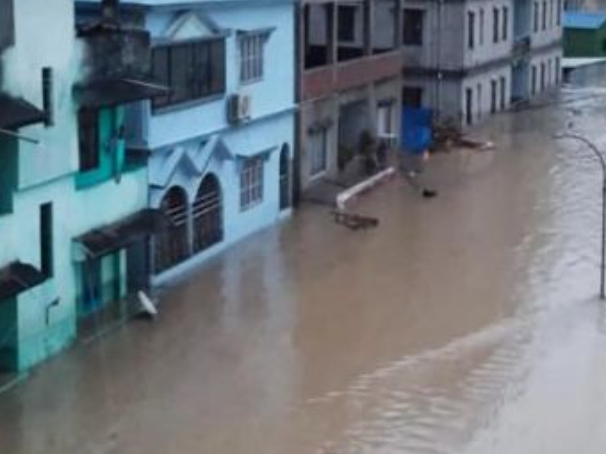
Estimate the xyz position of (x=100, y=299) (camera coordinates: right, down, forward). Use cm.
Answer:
(-333, 121, 2325)

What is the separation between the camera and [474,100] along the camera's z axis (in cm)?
4632

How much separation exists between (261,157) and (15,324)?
1056 cm

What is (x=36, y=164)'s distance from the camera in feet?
66.8

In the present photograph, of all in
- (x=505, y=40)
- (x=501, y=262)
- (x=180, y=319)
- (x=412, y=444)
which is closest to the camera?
(x=412, y=444)

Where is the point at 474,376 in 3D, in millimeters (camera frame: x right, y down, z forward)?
(2596, 2260, 20909)

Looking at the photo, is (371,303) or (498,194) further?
(498,194)

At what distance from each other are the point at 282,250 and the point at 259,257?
0.88m

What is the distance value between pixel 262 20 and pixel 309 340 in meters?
9.16

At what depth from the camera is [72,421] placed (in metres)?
18.7

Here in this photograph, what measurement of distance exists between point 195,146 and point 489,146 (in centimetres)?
1751

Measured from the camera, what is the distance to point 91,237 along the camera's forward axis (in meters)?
22.0

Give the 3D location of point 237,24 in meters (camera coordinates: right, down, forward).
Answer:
(-1.29, -4.06, 28.18)

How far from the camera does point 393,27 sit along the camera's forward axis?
41.2m

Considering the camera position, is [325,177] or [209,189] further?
[325,177]

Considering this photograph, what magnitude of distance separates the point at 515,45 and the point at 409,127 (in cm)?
1116

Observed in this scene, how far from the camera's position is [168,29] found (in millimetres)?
25253

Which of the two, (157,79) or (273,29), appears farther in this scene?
(273,29)

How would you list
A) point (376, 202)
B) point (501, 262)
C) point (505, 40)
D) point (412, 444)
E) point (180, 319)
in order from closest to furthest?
point (412, 444) → point (180, 319) → point (501, 262) → point (376, 202) → point (505, 40)

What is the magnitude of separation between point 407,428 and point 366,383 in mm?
1820

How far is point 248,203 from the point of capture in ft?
96.2

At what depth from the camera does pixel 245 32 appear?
28.4 m

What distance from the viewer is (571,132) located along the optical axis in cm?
4524
